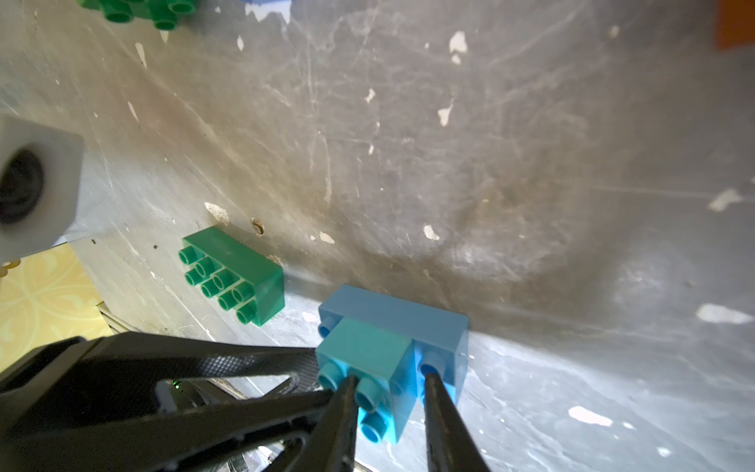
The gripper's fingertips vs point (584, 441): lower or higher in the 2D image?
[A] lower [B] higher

B

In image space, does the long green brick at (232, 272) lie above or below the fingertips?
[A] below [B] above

B

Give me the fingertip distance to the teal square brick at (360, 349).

1.8 cm.

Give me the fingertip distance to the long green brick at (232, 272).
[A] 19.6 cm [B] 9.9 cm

B

